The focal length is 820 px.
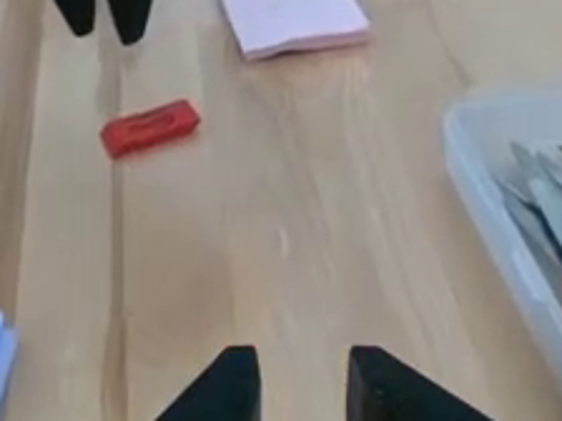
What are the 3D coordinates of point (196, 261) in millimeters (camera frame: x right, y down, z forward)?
(-38, 23, 359)

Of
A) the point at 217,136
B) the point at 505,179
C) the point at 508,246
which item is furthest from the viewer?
the point at 217,136

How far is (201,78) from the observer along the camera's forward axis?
451mm

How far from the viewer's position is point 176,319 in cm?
33.7

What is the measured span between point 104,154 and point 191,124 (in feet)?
0.16

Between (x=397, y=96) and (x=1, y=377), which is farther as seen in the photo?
(x=397, y=96)

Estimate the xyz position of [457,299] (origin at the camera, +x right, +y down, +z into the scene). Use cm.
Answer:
(7.4, 3.8, 34.7)

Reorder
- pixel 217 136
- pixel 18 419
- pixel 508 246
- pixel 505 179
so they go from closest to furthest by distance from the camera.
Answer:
pixel 18 419
pixel 508 246
pixel 505 179
pixel 217 136

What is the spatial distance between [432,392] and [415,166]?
32.0 cm

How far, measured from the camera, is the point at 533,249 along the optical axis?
35.8cm

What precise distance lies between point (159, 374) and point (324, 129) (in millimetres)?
166

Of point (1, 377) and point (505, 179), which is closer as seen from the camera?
point (1, 377)

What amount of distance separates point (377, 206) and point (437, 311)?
0.210ft

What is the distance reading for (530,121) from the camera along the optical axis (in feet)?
1.30

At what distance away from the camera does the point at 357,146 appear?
414 millimetres

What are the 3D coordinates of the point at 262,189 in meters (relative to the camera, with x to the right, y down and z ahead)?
(-0.010, -0.010, 0.392)

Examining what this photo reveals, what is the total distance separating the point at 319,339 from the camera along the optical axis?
331mm

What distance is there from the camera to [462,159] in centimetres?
36.7

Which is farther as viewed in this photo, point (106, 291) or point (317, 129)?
point (317, 129)

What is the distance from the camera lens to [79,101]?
17.24 inches

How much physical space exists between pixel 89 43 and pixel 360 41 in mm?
158

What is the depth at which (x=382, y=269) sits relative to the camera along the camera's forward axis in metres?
0.36

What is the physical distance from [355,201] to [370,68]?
0.10 m
